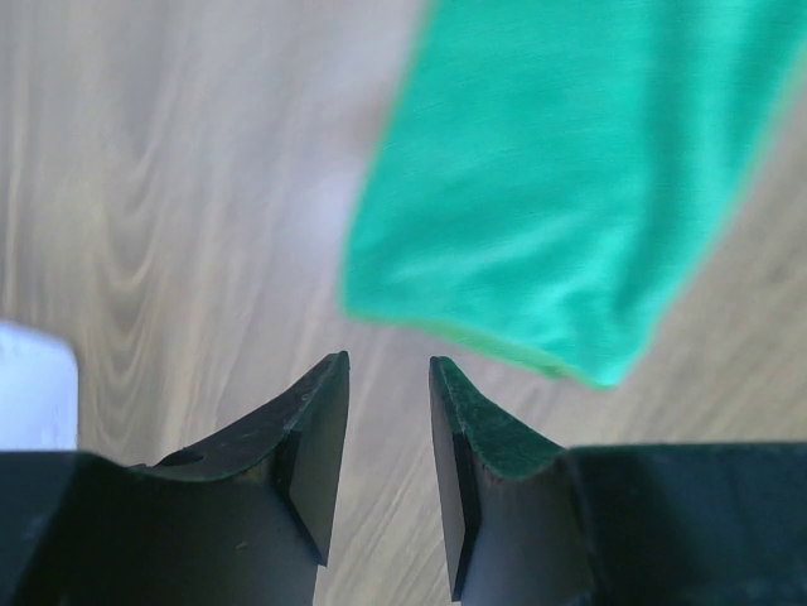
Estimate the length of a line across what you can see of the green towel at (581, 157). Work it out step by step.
Physical span ≈ 14.4 cm
Endpoints: (399, 103), (735, 204)
Span in pixels = √((735 − 399)² + (204 − 103)²) = 351 px
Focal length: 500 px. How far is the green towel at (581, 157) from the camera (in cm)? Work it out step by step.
Distance = focal length × physical span / span in pixels = 500 × 14.4 / 351 = 20.5 cm
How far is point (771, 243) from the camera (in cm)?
21.0
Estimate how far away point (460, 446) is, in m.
0.096
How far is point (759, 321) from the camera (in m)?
0.227
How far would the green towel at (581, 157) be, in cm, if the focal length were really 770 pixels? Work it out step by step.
Distance = focal length × physical span / span in pixels = 770 × 14.4 / 351 = 31.6 cm
